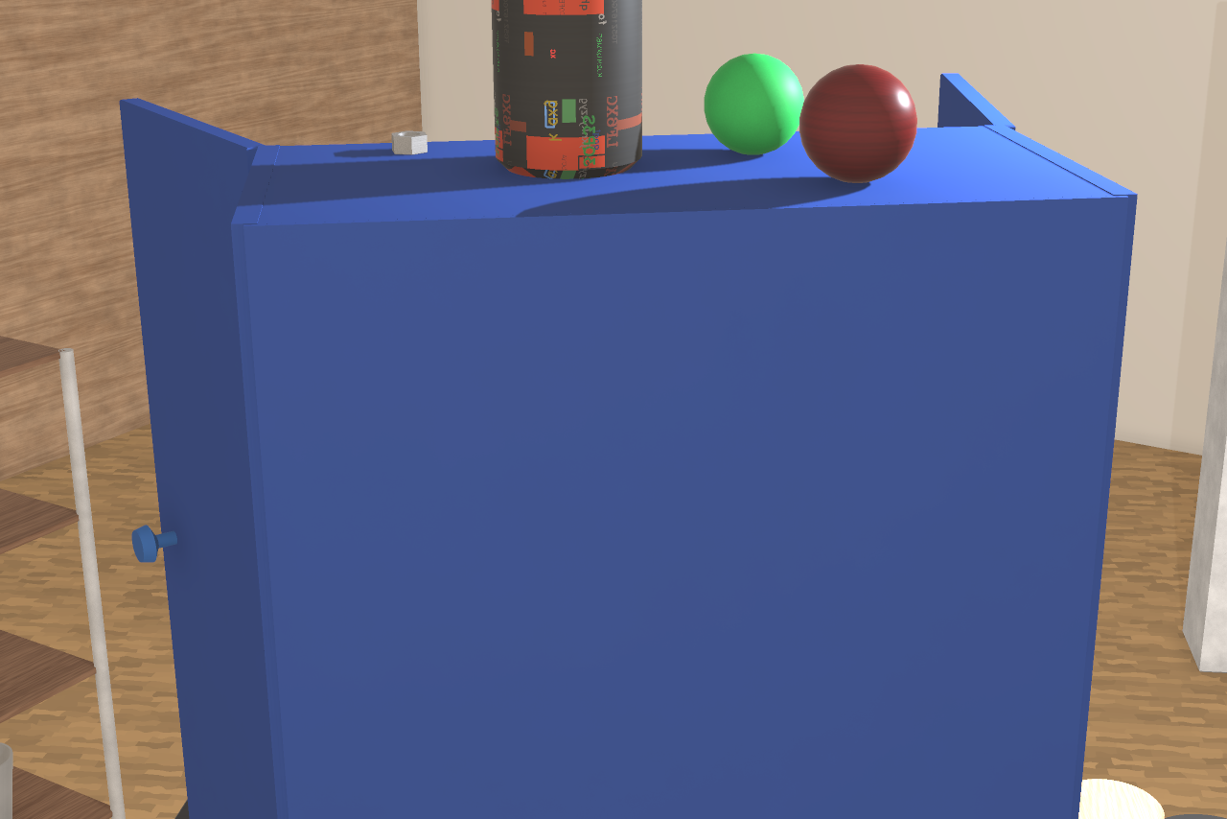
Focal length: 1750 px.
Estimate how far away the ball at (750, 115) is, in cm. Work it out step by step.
True size ≈ 5.6 cm
Opposite edges: (743, 154), (763, 54)
Size in the image = √((763 − 743)² + (154 − 54)²) = 102 px
Distance = focal length × true size / size in the image = 1750 × 5.6 / 102 = 96.1 cm
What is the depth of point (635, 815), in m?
0.972
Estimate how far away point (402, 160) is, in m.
0.990
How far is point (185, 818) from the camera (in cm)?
150.3
